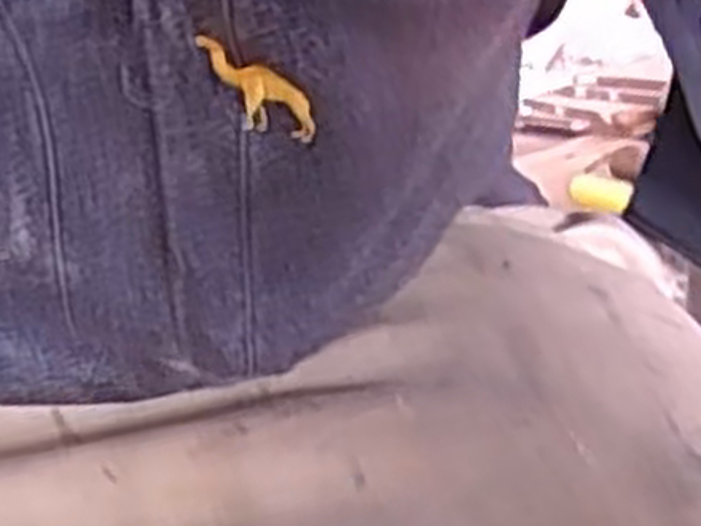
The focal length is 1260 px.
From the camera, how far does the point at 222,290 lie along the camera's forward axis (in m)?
0.241

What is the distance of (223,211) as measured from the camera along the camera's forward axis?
0.226m

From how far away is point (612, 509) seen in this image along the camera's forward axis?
0.239 metres

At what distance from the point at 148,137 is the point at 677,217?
223 mm

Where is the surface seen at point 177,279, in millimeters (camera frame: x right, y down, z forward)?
(-32, 3, 239)

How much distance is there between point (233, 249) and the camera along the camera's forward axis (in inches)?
9.16

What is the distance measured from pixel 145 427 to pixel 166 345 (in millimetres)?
33

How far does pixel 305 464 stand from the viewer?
0.852 ft

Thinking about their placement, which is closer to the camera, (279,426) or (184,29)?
(184,29)

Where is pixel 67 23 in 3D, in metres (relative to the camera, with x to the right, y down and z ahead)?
(-0.044, -0.037, 0.200)

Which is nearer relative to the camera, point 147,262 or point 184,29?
point 184,29

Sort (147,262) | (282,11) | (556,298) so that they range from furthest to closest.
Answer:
(556,298)
(147,262)
(282,11)

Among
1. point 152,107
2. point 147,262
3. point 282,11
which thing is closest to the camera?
point 282,11

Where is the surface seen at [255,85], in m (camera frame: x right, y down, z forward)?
(-0.015, -0.029, 0.204)

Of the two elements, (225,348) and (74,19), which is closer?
(74,19)

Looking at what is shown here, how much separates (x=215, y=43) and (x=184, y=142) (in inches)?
0.94

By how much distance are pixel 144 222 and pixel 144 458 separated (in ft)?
0.209

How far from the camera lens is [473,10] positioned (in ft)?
0.599

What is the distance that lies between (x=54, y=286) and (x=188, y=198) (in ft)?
0.115

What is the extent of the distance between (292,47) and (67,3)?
0.114 ft

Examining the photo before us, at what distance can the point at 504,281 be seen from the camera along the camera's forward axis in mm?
315

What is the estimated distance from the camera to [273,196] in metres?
0.222

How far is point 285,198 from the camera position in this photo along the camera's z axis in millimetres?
222
